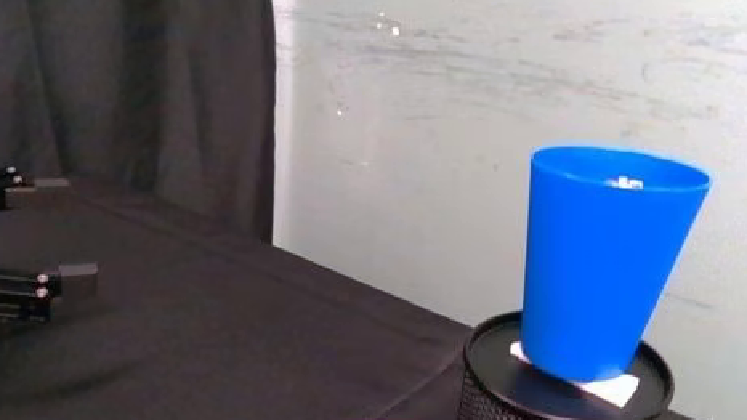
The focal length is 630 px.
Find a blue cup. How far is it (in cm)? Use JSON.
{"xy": [613, 212], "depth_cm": 21.0}
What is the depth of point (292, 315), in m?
0.497
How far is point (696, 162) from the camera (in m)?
0.611
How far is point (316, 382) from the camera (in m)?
0.415
